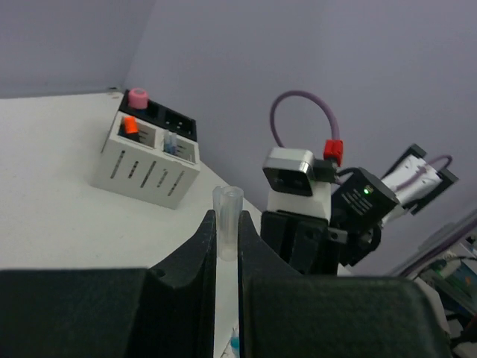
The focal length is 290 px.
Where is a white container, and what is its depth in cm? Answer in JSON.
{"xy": [135, 169], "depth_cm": 58.7}
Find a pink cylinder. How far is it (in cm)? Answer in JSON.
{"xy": [138, 97], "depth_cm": 66.8}
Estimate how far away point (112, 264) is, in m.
0.495
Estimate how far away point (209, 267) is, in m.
0.100
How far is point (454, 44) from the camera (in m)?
0.617
